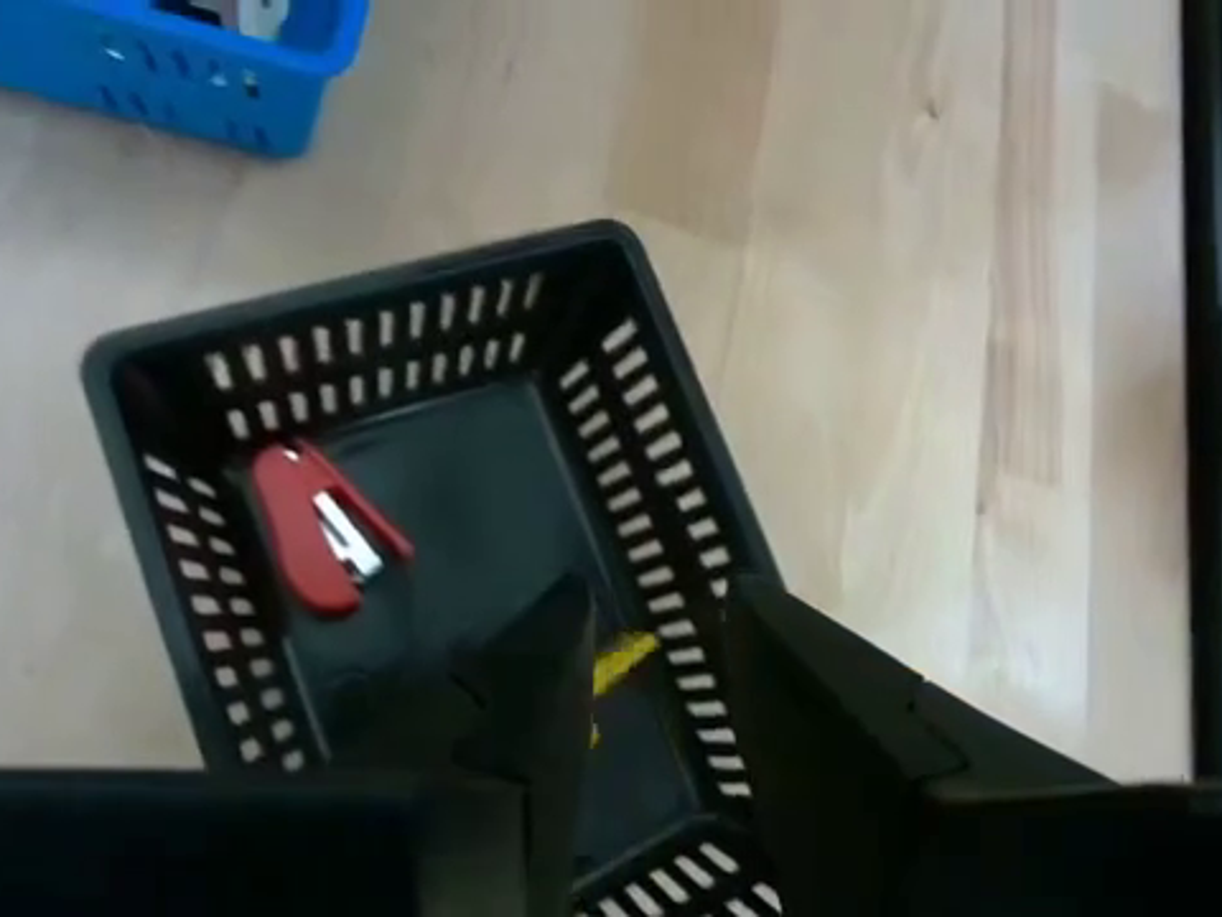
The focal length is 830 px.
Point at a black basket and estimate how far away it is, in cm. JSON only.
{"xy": [479, 370], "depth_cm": 21.2}
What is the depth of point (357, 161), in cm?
22.9
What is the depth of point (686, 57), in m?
0.27
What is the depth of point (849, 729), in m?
0.07
